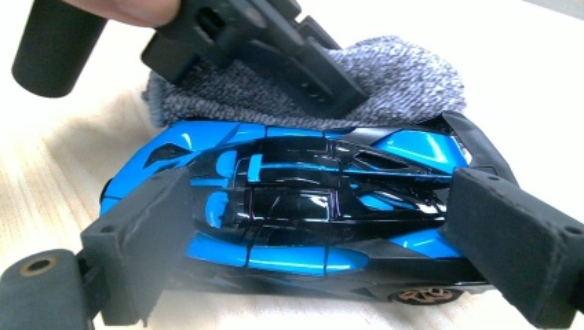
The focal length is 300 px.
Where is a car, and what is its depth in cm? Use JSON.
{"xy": [321, 202], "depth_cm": 9.5}
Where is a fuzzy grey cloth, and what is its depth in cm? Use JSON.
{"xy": [408, 79], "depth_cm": 12.8}
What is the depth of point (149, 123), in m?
0.164
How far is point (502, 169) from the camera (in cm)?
9.6
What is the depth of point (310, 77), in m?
0.119
